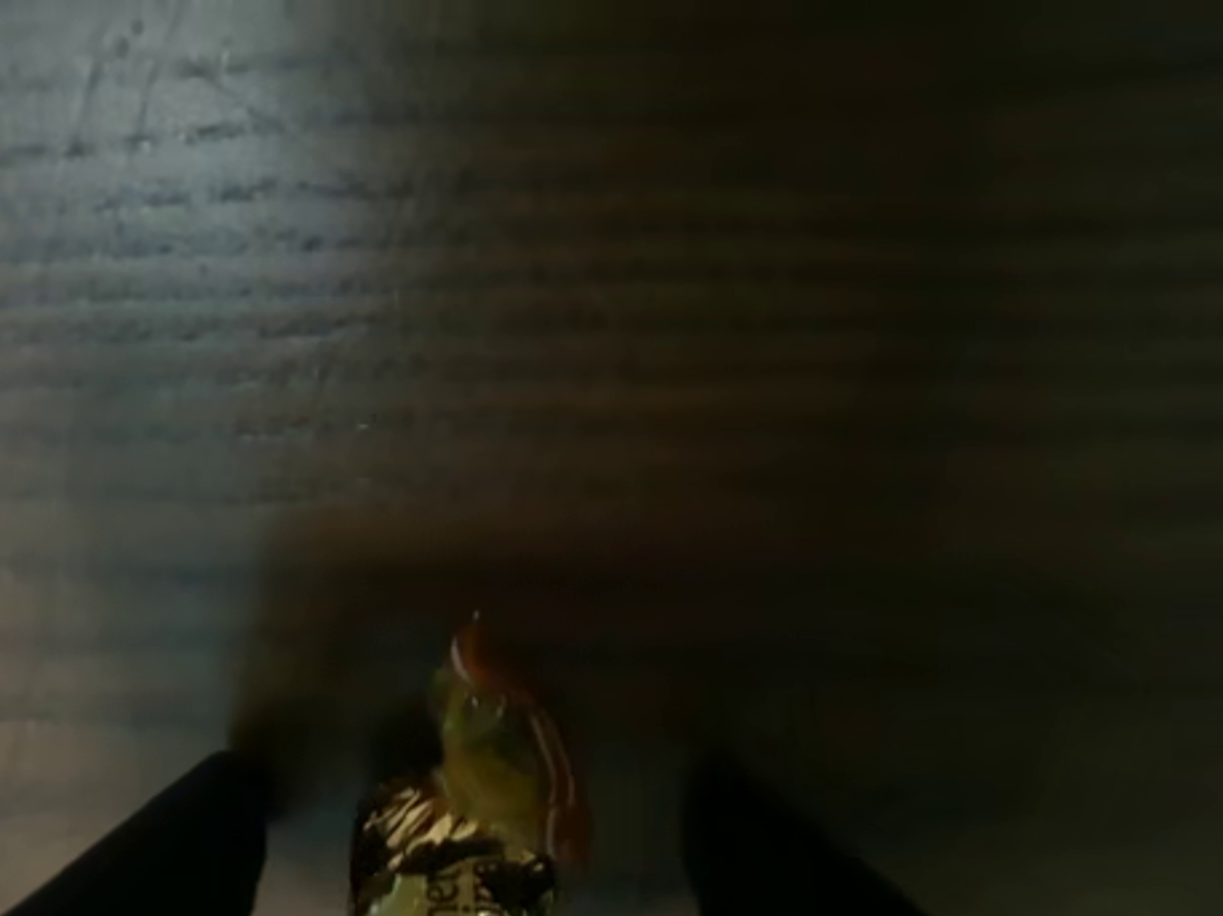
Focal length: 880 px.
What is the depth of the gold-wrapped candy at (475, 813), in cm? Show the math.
Physical size ≈ 1.7 cm
Edges: (409, 778), (569, 864)
Apparent size = √((569 - 409)² + (864 - 778)²) = 182 px
Distance from the camera = focal length × physical size / apparent size = 880 × 1.7 / 182 = 8.2 cm
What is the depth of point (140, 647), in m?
0.089
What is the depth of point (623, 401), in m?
0.077
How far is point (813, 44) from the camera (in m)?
0.065
